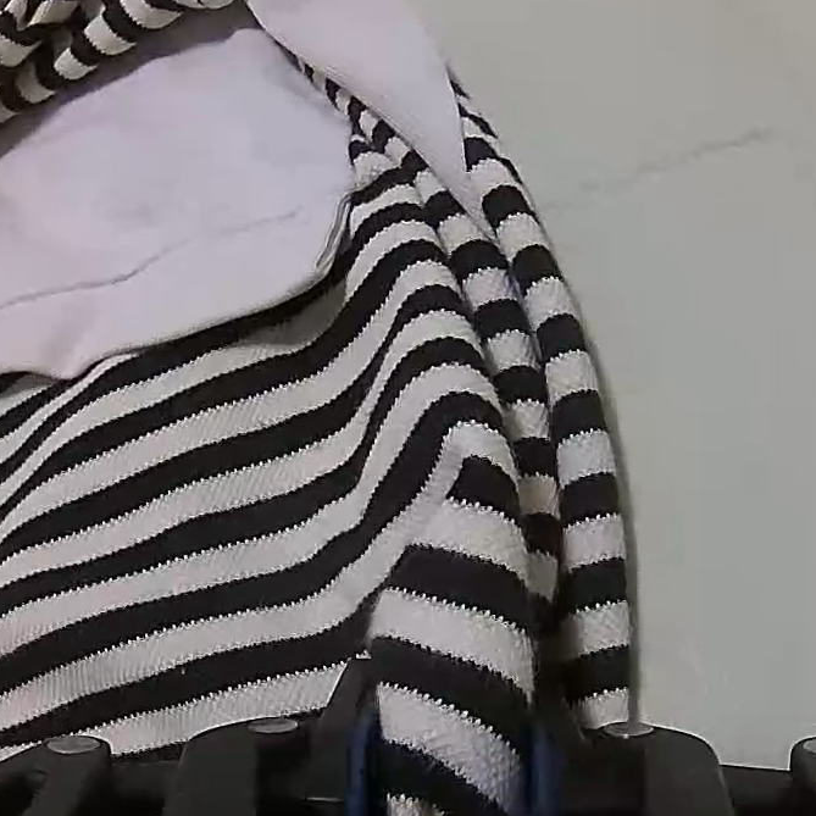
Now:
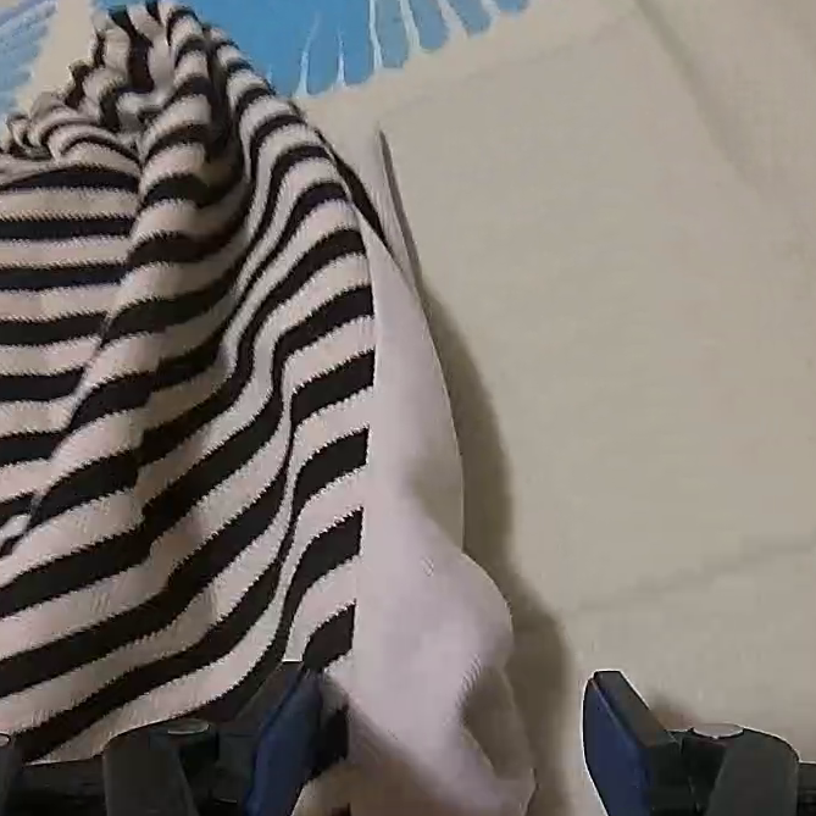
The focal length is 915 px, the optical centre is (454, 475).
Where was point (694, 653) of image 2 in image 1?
[641, 224]
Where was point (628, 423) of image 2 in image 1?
[554, 77]
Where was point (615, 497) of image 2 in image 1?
[549, 125]
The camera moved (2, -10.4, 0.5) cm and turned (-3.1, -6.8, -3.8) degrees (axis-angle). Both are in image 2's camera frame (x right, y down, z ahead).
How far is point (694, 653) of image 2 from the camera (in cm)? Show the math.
Same point in image 1: (641, 224)
Lens distortion: too large to triangulate
Depth ≈ 19.1 cm
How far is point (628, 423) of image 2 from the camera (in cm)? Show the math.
Same point in image 1: (554, 77)
Lens distortion: too large to triangulate
Depth ≈ 21.4 cm
